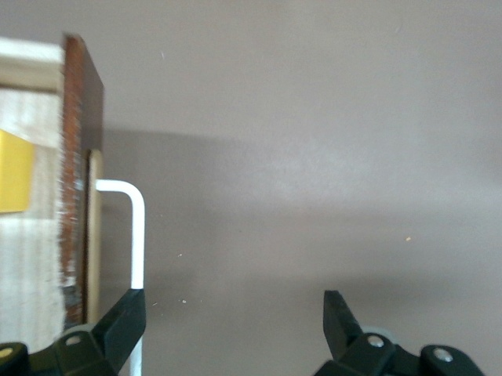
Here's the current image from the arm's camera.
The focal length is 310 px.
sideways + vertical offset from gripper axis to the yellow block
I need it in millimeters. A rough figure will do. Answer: 143 to the left, 86 up
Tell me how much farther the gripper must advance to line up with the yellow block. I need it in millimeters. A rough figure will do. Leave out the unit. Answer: 39
